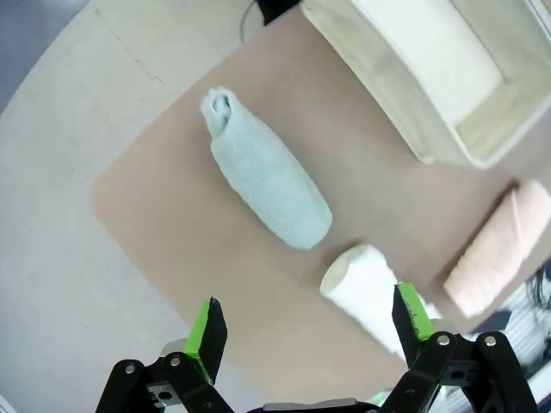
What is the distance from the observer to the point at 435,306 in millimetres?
449

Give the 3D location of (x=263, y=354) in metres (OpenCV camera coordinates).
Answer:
(-0.017, 0.238, 0.475)

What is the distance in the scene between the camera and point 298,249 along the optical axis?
43.4 cm

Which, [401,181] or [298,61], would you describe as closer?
[298,61]

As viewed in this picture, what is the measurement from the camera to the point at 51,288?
4.855 feet

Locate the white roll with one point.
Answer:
(367,284)

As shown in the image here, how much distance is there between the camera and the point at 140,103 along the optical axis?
4.055 ft

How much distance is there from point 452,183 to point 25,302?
7.516ft

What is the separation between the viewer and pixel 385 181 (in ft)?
1.340

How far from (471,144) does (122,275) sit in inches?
60.84

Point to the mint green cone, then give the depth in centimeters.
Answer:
[268,172], 26.4 centimeters

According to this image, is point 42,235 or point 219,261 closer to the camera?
point 219,261

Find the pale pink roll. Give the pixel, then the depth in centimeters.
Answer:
(499, 249), 35.7 centimeters

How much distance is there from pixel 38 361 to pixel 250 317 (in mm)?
2302

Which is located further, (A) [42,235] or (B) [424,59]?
(A) [42,235]

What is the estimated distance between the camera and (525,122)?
0.253 m

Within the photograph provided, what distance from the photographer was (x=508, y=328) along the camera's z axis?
2.036 ft

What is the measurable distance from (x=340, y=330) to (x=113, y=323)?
150.8cm

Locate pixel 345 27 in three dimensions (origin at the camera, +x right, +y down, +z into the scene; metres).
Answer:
(0.080, -0.201, 0.298)

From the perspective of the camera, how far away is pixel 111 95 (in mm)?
1228
